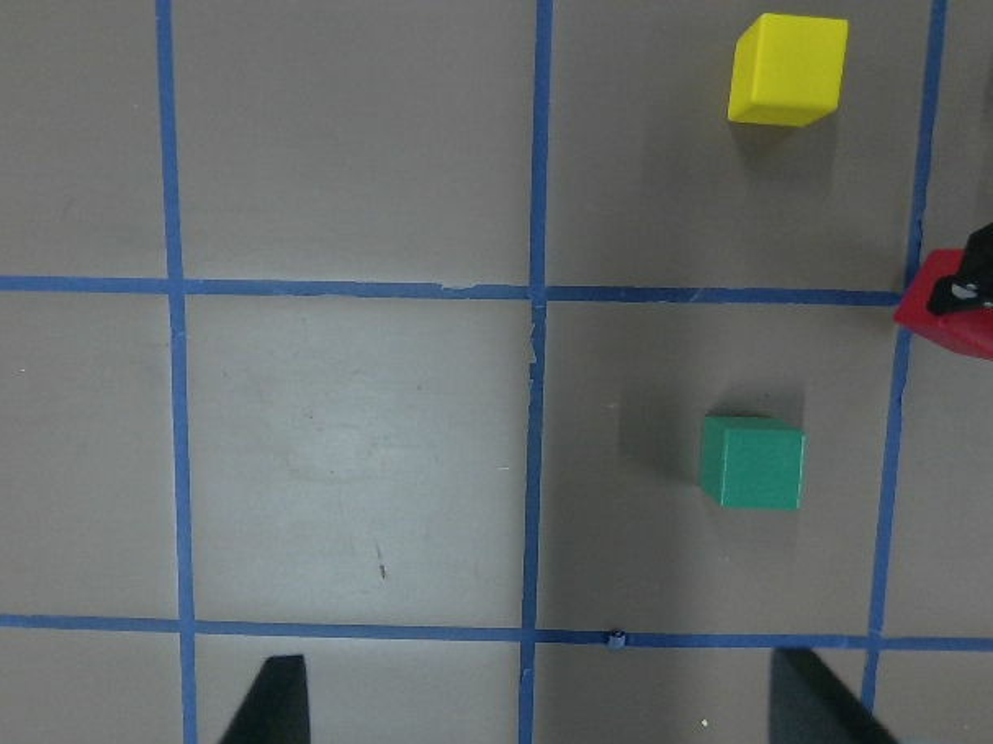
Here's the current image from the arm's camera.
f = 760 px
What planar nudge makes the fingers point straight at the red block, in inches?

Right: 10.4in, up: 2.5in

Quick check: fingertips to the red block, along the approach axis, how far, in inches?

Around 10.6in

